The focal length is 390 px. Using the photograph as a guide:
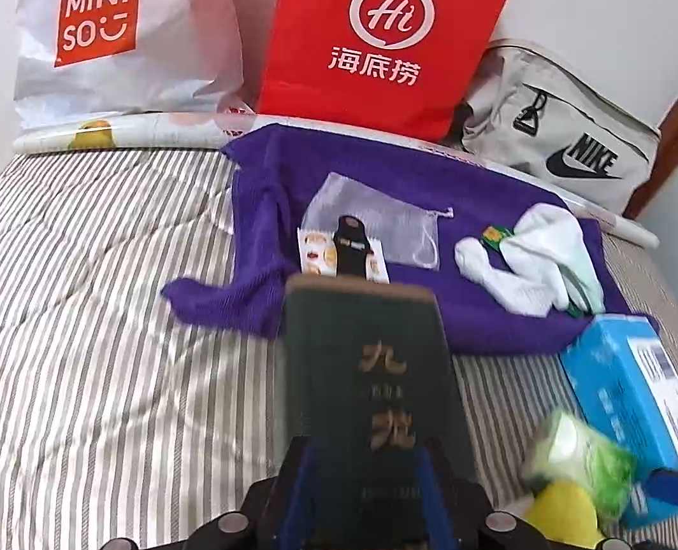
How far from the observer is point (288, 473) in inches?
3.60

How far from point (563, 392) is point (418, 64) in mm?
358

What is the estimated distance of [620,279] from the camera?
415 mm

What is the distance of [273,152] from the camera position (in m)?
0.304

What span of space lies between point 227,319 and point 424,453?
13.7 cm

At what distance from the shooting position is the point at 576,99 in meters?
0.408

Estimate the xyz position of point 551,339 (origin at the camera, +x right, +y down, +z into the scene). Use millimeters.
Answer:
(158, 43, 259)

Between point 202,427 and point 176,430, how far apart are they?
14 millimetres

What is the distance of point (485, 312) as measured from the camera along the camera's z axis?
0.237 m

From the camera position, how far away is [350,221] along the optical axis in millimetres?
302

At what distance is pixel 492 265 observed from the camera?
326 mm

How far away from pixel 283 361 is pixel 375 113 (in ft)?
1.162

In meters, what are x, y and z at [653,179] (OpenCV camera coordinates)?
(0.625, -0.234, 0.594)

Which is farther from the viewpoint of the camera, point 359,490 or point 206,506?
point 206,506

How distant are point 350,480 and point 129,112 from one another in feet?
1.217

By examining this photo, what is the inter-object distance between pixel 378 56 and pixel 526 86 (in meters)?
0.193

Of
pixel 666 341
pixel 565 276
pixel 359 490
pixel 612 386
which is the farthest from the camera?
pixel 666 341

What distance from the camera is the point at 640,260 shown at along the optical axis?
1.600ft

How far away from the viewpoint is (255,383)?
0.209m

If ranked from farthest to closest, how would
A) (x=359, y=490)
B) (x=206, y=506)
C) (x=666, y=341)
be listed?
(x=666, y=341), (x=206, y=506), (x=359, y=490)

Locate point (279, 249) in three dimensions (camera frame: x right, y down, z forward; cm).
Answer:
(-3.5, -1.6, 22.9)

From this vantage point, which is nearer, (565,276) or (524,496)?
(524,496)
